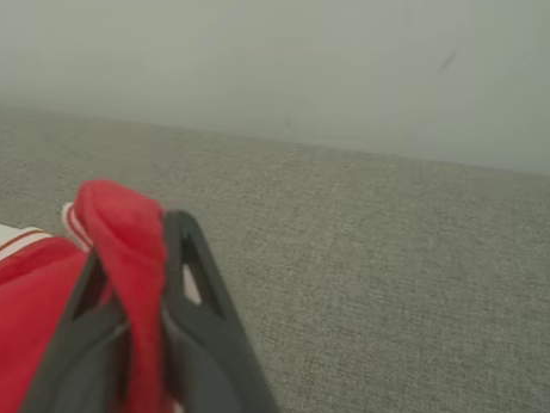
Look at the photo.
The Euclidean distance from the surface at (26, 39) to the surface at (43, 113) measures 19 cm.
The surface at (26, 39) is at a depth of 55 cm.
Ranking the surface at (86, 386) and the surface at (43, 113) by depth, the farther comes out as the surface at (43, 113).
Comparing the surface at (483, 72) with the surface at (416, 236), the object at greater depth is the surface at (483, 72).
